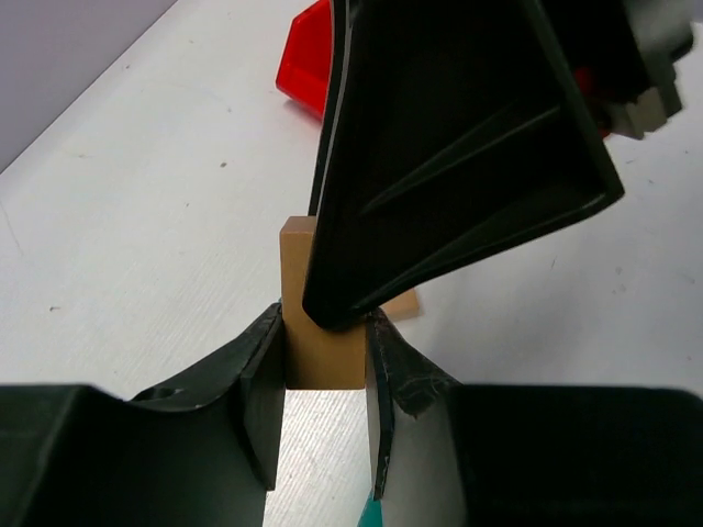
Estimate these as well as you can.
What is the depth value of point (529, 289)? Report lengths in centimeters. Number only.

35.8

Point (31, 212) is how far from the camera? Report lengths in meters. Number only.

0.434

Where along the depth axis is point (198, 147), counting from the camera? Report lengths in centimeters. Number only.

45.1

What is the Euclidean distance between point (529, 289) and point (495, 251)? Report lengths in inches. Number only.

11.1

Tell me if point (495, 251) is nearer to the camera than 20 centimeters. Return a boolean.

true

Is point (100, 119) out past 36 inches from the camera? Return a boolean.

false

